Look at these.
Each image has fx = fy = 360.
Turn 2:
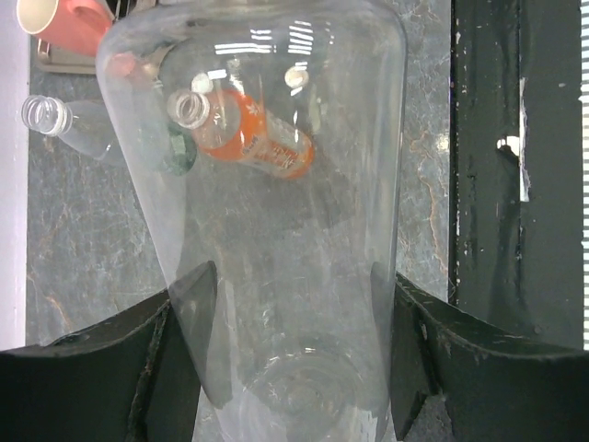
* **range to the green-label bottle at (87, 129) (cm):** 32.6
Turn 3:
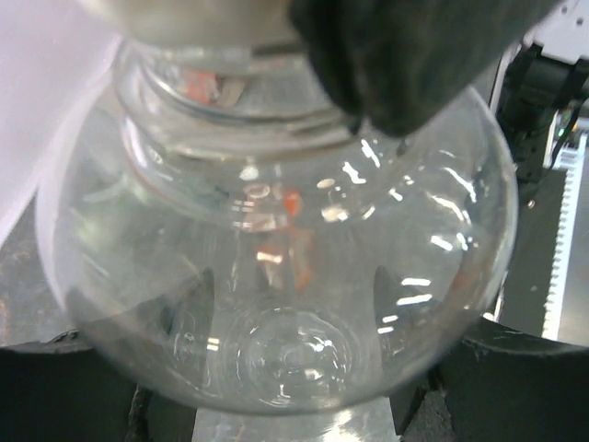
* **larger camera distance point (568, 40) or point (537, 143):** point (537, 143)
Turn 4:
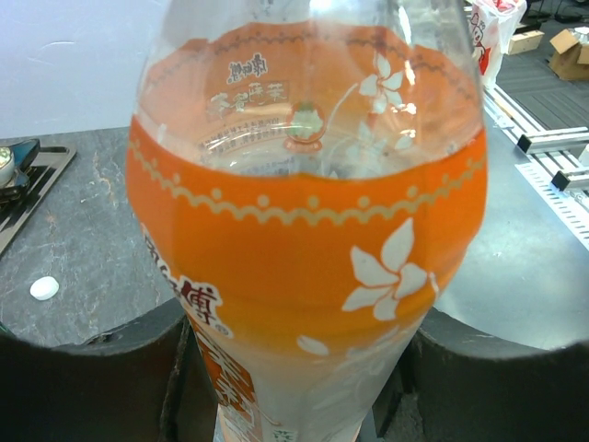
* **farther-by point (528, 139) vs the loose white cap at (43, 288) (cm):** 17.8
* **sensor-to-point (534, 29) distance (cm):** 302.6
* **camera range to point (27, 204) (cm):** 62.5
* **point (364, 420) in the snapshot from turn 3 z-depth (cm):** 42.3
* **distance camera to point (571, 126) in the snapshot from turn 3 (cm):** 49.6
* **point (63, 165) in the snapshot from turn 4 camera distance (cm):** 69.9
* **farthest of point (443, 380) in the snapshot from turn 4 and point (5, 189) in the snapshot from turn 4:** point (5, 189) in the snapshot from turn 4
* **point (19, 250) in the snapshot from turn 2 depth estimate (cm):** 64.6
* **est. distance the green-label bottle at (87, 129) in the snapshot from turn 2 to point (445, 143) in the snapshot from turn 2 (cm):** 35.9
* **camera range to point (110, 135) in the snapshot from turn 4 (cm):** 76.9
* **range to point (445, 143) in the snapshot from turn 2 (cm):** 39.4
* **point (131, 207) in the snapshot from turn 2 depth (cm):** 55.6
